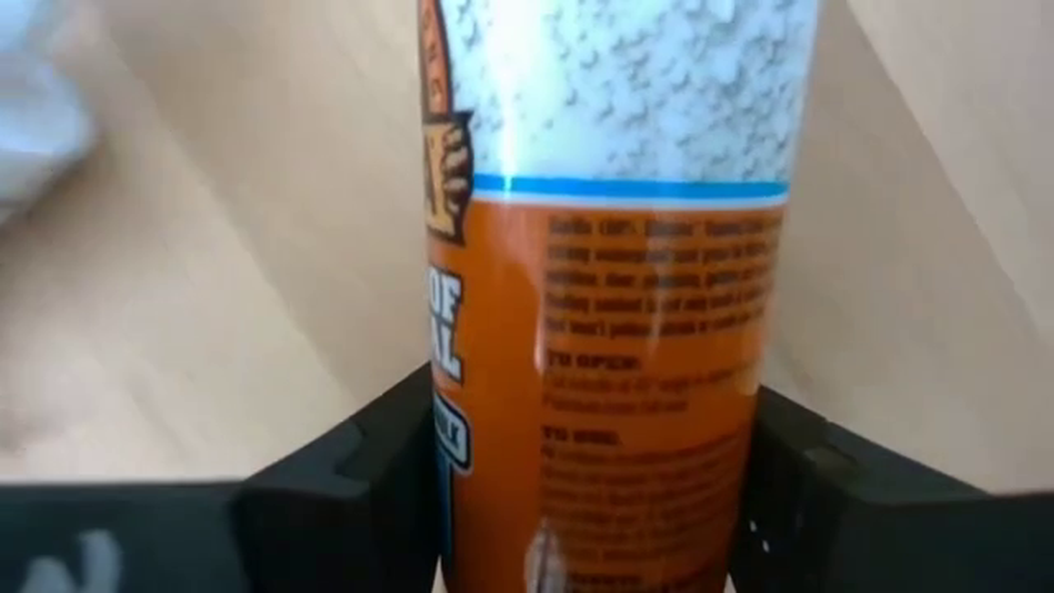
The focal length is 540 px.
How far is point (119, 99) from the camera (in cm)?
12.7
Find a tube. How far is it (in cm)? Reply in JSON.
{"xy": [613, 107], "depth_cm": 5.1}
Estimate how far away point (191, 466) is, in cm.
13.9
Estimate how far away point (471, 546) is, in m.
0.070
